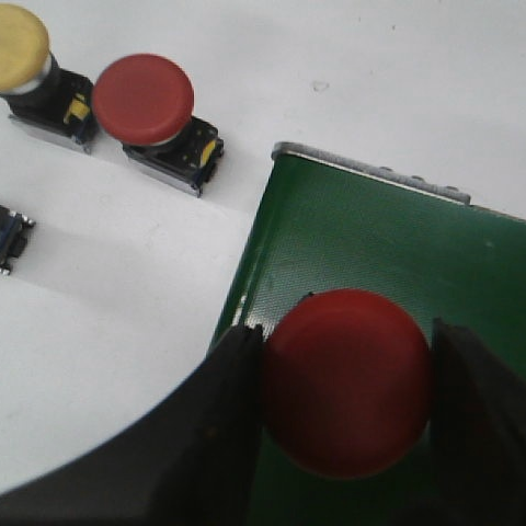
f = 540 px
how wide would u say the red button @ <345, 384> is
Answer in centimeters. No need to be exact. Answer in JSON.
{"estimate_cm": 4}
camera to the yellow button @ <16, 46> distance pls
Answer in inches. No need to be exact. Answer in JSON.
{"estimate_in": 8}
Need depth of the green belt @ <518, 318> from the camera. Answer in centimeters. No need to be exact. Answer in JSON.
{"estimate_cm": 20}
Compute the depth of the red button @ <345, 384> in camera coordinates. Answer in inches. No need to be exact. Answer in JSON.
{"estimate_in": 5}
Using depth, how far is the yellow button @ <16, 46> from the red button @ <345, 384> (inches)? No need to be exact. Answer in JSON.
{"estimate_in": 7}
